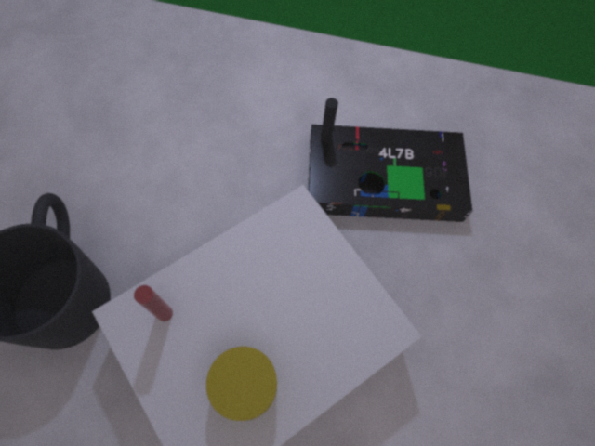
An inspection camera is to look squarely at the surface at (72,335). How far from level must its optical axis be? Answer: ~4°
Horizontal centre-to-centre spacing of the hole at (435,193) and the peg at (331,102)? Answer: ~11.0 cm
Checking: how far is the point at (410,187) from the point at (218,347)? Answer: ~21.3 cm
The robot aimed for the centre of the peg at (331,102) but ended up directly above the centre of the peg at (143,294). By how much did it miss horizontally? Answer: ~20.8 cm
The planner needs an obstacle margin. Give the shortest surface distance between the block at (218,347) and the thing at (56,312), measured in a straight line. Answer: ~1.1 cm
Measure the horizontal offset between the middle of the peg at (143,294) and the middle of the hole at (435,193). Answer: ~24.2 cm
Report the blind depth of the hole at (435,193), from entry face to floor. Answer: ~0.9 cm
